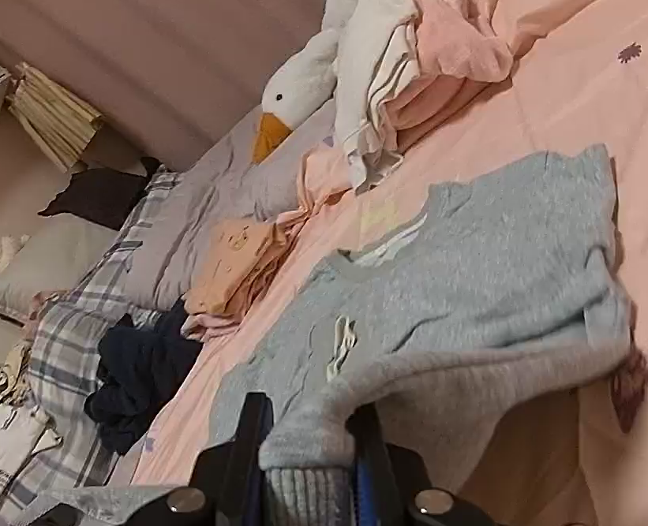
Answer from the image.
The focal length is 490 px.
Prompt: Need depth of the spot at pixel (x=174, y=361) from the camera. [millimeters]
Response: 781

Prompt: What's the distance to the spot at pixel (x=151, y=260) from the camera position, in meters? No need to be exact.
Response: 1.11

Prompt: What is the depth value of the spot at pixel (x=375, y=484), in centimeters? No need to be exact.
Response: 8

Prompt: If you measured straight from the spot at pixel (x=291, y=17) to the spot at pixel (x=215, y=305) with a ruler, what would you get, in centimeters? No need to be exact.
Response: 107

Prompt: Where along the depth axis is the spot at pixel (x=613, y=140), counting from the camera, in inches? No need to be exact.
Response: 12

